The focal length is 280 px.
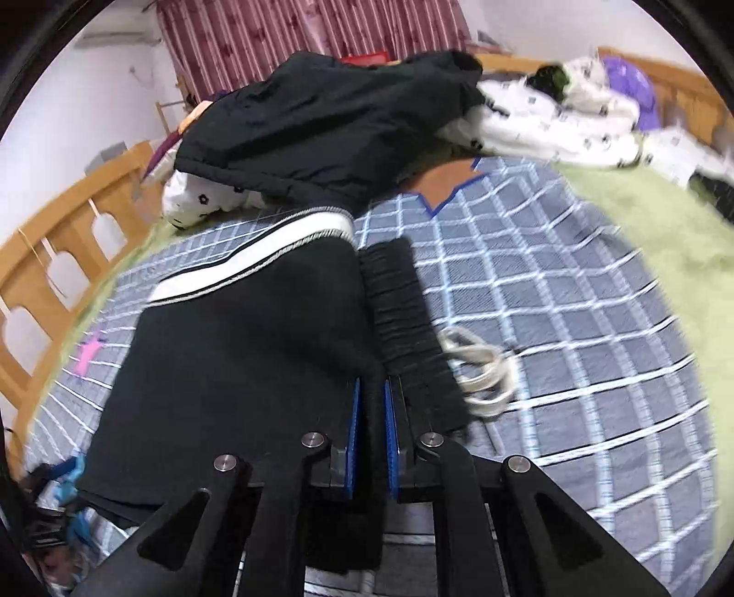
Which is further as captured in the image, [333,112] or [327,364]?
[333,112]

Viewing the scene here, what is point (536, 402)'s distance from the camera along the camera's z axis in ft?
0.482

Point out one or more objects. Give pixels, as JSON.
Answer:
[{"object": "green sheet", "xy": [652, 230]}, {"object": "wooden bed rail", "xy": [60, 239]}, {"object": "ribbed waistband", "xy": [404, 322]}]

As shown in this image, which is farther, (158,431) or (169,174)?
(169,174)

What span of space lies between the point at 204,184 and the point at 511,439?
2.196ft

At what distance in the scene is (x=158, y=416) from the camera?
0.482 ft

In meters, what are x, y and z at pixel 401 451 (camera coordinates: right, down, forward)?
(0.008, 0.038, 0.070)

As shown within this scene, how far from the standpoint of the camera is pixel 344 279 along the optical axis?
0.182m

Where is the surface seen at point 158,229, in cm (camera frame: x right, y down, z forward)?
(-85.8, -33.5, 85.9)

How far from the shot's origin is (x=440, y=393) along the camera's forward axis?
138 millimetres

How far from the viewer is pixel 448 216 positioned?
12.81 inches

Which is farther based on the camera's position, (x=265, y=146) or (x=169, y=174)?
(x=169, y=174)

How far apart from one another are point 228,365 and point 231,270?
85mm

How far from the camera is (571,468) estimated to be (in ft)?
0.361

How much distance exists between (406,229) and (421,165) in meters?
0.180

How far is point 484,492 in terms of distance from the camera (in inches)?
2.37

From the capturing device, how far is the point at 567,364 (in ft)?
0.513

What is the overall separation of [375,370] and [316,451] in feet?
0.215
